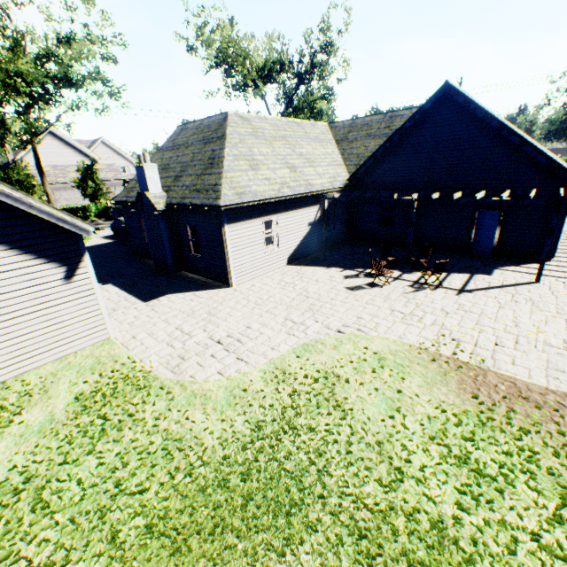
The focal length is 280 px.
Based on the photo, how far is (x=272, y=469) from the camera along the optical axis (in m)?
4.59

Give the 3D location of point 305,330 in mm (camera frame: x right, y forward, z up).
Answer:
(659, 8609, -1412)

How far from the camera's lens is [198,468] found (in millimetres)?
4738

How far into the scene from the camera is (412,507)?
12.9ft

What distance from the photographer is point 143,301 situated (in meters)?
11.4

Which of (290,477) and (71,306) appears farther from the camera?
(71,306)

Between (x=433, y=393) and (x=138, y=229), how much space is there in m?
17.1

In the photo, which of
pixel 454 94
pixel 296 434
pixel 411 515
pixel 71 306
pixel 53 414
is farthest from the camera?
pixel 454 94

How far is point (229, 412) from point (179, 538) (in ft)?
7.17

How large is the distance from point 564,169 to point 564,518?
12.9 meters

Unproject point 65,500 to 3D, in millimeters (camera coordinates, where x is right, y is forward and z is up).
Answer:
(-3376, 4383, -3362)

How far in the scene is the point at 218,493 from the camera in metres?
4.34

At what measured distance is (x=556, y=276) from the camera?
36.5 feet

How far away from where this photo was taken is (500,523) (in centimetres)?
372

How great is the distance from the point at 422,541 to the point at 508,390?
3.84 meters

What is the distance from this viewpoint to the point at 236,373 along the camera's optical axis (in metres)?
6.93

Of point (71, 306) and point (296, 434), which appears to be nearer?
point (296, 434)

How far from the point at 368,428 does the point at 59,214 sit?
840 cm

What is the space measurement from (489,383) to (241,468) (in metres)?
5.41

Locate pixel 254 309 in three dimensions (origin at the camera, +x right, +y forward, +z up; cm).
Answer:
(-103, 1011, -93)

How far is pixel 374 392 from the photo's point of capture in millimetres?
6090

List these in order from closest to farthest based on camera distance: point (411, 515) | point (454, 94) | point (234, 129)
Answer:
point (411, 515) → point (454, 94) → point (234, 129)

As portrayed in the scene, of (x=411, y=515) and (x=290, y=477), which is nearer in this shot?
(x=411, y=515)
